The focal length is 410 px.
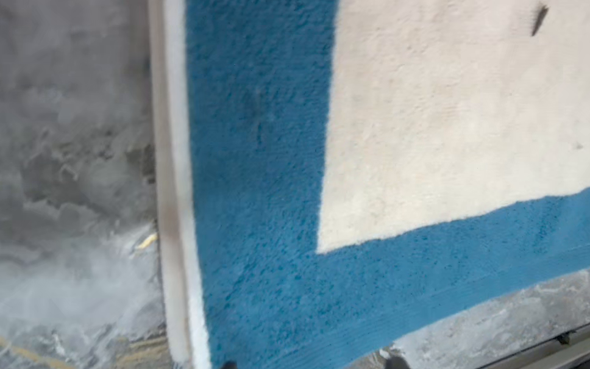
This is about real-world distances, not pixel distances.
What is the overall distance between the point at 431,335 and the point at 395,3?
0.165 m

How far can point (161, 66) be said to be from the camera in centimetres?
11.0

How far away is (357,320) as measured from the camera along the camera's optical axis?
173 mm

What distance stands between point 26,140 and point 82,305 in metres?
0.050

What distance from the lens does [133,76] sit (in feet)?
0.361

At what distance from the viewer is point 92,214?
0.120 meters

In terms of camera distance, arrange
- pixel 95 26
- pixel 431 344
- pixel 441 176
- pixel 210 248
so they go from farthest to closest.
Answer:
pixel 431 344, pixel 441 176, pixel 210 248, pixel 95 26

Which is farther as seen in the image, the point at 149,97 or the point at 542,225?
the point at 542,225

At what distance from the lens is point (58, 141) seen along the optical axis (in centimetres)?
10.9

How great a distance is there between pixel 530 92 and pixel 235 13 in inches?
5.19

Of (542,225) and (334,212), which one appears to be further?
(542,225)

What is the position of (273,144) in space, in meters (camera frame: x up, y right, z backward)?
(0.012, -0.007, -0.127)

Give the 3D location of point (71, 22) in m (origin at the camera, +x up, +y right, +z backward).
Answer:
(0.037, -0.055, -0.100)

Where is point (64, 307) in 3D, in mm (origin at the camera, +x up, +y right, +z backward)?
(-33, -67, -126)

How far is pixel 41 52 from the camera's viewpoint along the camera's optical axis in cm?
9.9

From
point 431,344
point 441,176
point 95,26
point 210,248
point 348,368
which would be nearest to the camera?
point 95,26

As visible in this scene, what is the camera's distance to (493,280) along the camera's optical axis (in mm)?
214

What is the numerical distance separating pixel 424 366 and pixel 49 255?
193 millimetres

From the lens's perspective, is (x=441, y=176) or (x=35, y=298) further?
(x=441, y=176)

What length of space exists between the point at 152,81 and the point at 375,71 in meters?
0.068

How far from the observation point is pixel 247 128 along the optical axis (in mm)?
123

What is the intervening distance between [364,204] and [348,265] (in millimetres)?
24

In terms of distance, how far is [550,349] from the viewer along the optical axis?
1.029ft
